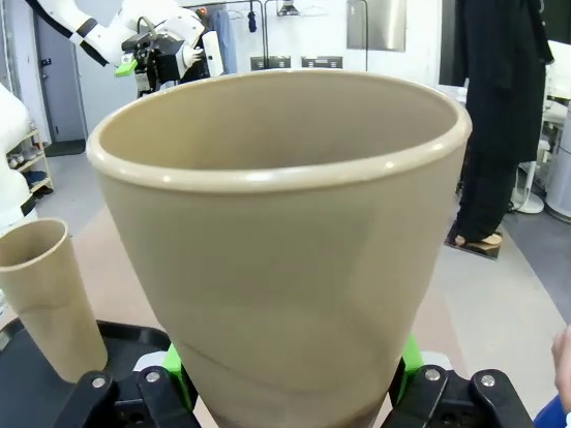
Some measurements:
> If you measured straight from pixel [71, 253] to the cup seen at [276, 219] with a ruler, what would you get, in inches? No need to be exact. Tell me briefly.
Approximately 12 inches.
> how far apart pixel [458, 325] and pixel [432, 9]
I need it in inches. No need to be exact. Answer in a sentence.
It's about 123 inches.
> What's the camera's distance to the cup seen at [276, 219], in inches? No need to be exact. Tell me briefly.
Approximately 2 inches.
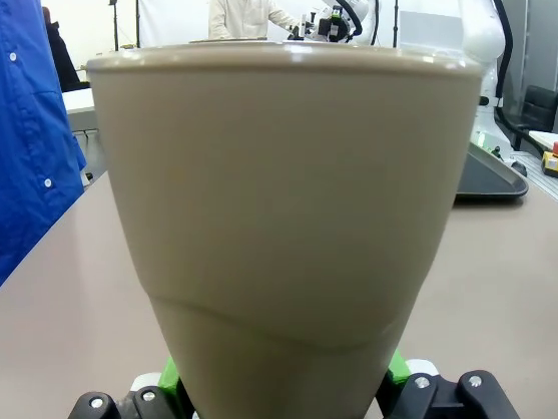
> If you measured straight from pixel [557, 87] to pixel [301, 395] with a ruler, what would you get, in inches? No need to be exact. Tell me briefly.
Approximately 136 inches.
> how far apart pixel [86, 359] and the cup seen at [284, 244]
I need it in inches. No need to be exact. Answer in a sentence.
It's about 7 inches.
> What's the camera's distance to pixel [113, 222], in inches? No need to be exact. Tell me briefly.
Approximately 13 inches.
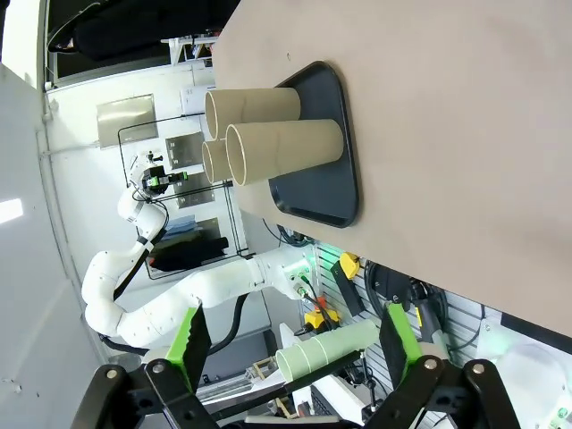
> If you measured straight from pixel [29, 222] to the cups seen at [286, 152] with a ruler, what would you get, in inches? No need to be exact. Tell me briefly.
Approximately 132 inches.
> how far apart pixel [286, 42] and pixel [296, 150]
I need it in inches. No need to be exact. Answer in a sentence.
It's about 10 inches.
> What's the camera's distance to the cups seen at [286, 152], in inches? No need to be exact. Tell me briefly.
Approximately 17 inches.
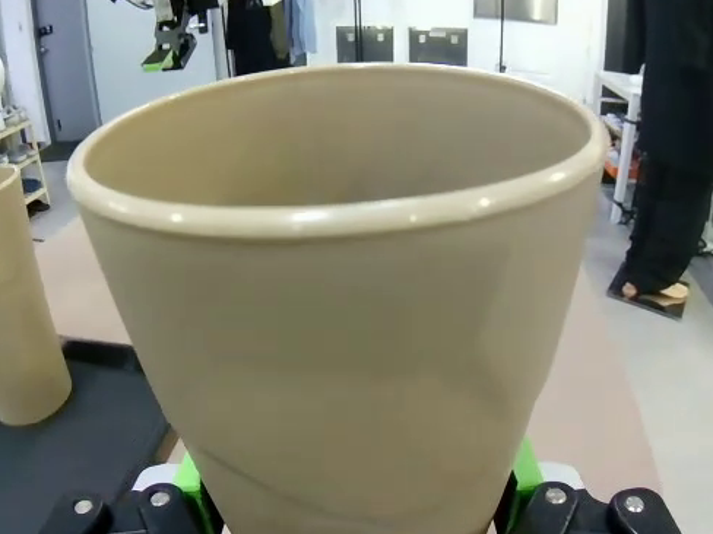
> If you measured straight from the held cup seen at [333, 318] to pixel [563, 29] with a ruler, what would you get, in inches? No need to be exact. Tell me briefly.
Approximately 153 inches.
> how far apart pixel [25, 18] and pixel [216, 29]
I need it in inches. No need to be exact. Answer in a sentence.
It's about 77 inches.
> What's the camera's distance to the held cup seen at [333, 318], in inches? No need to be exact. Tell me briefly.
Approximately 2 inches.
